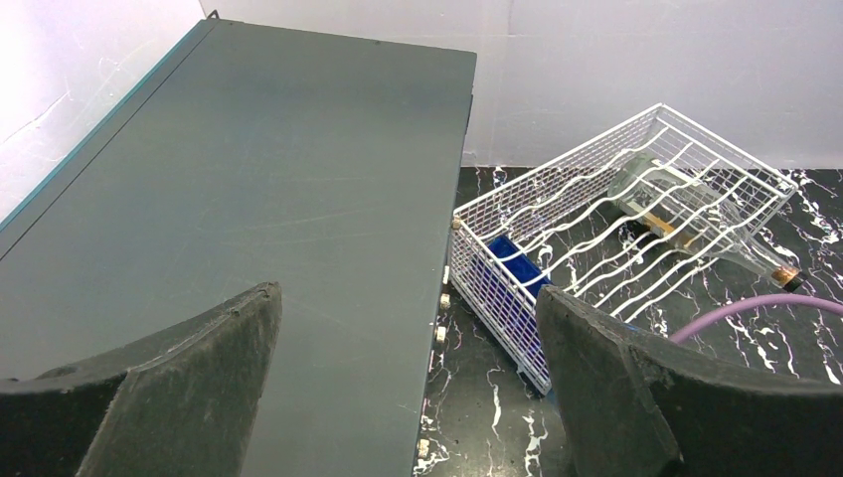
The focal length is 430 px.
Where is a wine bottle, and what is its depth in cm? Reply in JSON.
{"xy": [712, 228], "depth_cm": 58.5}
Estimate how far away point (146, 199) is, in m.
0.294
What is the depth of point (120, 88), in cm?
43.3
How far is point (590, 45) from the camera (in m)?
0.586
